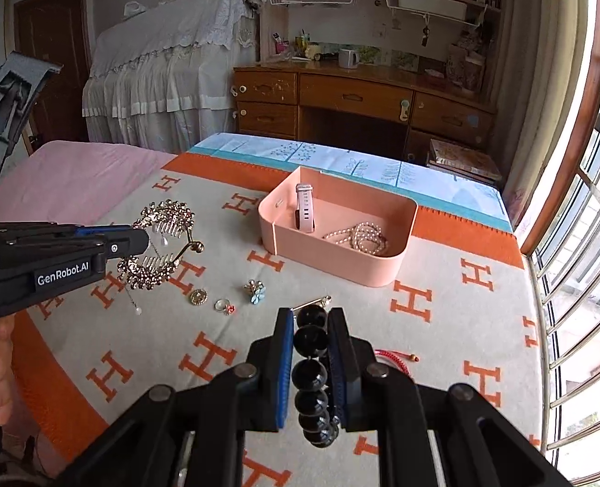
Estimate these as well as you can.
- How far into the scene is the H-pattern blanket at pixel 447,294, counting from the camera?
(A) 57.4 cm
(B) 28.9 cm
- B
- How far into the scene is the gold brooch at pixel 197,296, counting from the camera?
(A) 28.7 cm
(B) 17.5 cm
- A
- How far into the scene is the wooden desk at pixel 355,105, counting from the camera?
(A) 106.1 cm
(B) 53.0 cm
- A
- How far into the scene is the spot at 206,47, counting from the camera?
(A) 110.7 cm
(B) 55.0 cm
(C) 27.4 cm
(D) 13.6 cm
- A
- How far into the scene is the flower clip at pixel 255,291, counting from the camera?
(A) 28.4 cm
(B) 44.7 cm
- A
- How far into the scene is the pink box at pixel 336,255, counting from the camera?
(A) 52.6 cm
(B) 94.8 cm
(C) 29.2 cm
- C
